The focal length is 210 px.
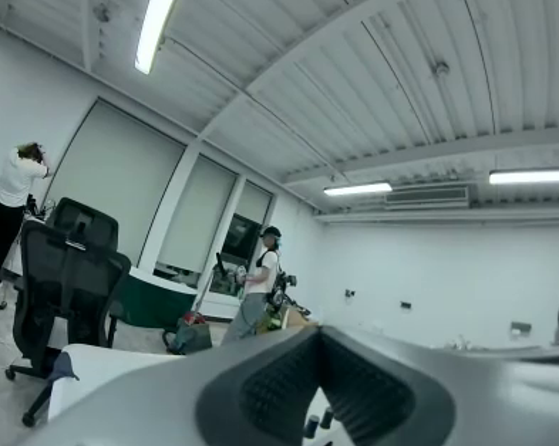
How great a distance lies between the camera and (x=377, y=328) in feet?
9.792

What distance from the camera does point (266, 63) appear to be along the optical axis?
173.0cm

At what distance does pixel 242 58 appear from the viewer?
1.743 metres

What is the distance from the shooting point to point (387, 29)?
3.507ft

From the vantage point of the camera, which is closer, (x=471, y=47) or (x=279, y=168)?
(x=471, y=47)

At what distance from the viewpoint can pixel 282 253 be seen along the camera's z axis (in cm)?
414.4

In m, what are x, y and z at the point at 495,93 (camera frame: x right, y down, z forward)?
(1.730, -1.091, 1.054)

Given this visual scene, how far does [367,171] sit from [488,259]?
7.372ft

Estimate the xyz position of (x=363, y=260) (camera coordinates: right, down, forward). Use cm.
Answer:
(156.2, 72.0, 378.0)

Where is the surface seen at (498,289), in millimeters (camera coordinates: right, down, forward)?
(2969, 950, 1980)

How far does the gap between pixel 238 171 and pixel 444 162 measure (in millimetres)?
3151

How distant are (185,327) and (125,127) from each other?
2.775 m

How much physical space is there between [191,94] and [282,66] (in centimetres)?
148.5

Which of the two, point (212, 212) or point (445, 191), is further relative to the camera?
point (212, 212)

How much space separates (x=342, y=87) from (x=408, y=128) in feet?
2.795

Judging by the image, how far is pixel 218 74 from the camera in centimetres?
174.8

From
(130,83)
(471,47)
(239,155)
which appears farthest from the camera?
(239,155)

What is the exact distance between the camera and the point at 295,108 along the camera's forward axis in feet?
7.329

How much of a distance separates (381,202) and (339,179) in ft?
3.283

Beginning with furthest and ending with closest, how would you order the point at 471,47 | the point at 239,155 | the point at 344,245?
the point at 344,245 > the point at 239,155 > the point at 471,47

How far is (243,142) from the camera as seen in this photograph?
323.4 centimetres

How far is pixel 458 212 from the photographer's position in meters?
2.402
